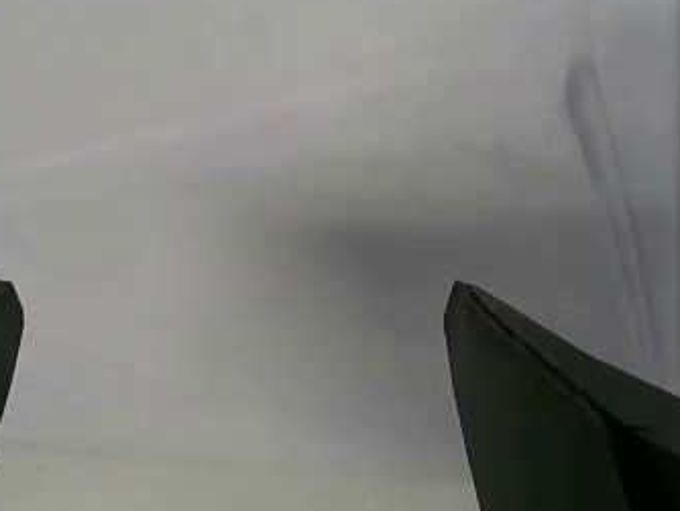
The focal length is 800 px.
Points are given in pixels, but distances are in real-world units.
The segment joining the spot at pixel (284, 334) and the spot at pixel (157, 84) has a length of 8.6 cm.
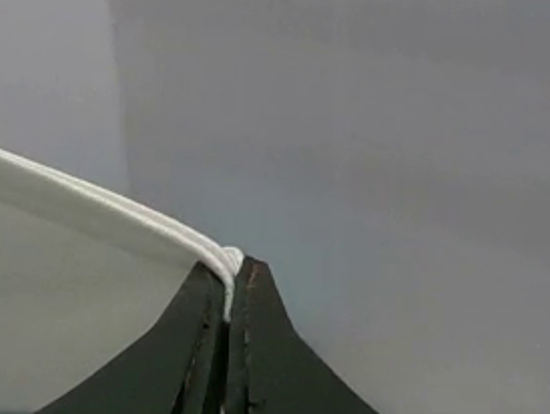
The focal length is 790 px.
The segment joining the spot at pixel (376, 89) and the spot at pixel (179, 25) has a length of 29.4 cm.
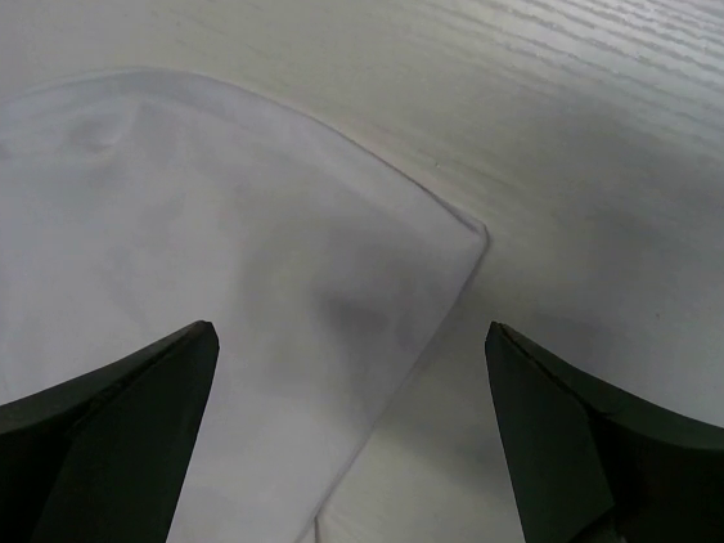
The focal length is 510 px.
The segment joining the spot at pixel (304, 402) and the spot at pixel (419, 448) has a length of 5.7 cm.
